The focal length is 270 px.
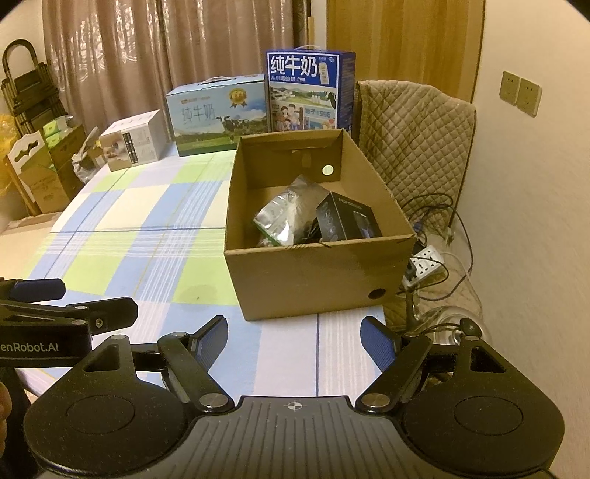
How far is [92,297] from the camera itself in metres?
0.399

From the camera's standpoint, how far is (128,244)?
0.491 m

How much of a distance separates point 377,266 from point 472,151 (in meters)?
0.756

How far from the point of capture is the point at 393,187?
85.5 centimetres

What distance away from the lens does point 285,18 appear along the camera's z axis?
1063 millimetres

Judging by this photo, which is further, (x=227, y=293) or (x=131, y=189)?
(x=131, y=189)

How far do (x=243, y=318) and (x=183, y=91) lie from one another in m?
0.626

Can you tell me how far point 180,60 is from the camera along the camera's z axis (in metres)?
1.232

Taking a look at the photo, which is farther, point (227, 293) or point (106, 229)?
point (106, 229)

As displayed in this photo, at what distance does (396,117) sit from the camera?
2.325 ft

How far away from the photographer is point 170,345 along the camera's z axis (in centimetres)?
8.2

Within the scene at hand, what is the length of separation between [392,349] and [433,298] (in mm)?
765

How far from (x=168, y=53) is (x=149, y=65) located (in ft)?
0.523

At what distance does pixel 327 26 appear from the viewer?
565 millimetres

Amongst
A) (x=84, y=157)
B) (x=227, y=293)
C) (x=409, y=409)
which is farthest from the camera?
(x=84, y=157)

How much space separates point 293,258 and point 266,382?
0.154 meters

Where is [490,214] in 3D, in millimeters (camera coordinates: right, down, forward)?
(612, -128, 689)

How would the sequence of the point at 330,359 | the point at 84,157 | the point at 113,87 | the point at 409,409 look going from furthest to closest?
the point at 113,87, the point at 84,157, the point at 330,359, the point at 409,409

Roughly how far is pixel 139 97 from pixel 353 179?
1646 millimetres

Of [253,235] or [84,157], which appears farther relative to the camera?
[84,157]

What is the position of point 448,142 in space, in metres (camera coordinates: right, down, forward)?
(0.504, -0.370, 0.742)

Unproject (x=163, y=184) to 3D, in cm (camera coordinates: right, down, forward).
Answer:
(-33.1, -18.5, 63.8)

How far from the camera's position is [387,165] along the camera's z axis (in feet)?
2.639
